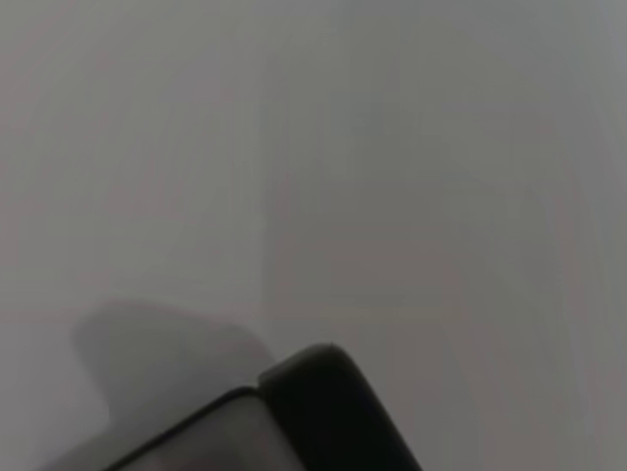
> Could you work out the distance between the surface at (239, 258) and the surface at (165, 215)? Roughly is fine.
Approx. 2 cm
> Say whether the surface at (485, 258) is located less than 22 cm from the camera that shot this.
Nope
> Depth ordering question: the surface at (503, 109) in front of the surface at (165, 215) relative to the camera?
Nope
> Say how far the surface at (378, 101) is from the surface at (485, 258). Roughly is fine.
Approx. 5 cm
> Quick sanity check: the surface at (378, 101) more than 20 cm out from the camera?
Yep
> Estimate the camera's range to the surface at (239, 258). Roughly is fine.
Approx. 26 cm
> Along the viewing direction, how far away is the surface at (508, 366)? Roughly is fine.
Approx. 28 cm
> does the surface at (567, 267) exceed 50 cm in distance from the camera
Nope
